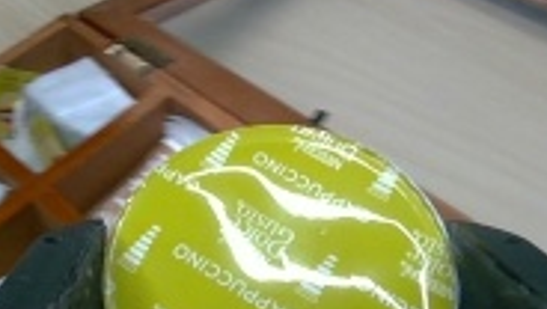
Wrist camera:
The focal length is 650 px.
camera-to-yellow-green coffee capsule seen at (280,280) distance	0.088 metres
point (16,96) observed depth	0.256 metres
depth order point (102,66) vs point (480,99) - farther	point (480,99)
point (414,135) depth value	0.291 metres
distance camera to point (453,158)	0.282 metres
